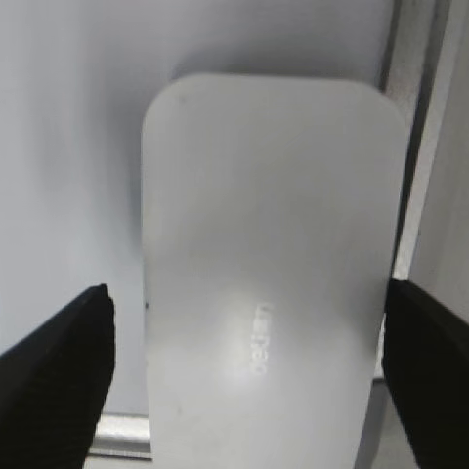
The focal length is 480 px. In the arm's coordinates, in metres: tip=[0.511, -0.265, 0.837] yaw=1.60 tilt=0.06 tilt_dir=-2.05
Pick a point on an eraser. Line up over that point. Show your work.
Eraser: at (270, 243)
Going straight down, the gripper lands at: (246, 315)
Error right in the image ≈ 0.006 m
Error up in the image ≈ 0.020 m
Image right, in the arm's axes = (cos(yaw), sin(yaw)) = (cos(1.60), sin(1.60)) = (-0.029, 1.000)
Image up, in the arm's axes = (-sin(yaw), cos(yaw)) = (-1.000, -0.029)
Move = error right * image right + error up * image up = 0.006 * (-0.029, 1.000) + 0.020 * (-1.000, -0.029) = (-0.020, 0.005) m
Target = tip + move = (0.511, -0.265) + (-0.020, 0.005) = (0.491, -0.260) m
Distance to move = sqrt((-0.020)^2 + 0.005^2) = 0.021 m
Lined up before the move (within 0.02 m)? 0.021 >= 0.02, so no
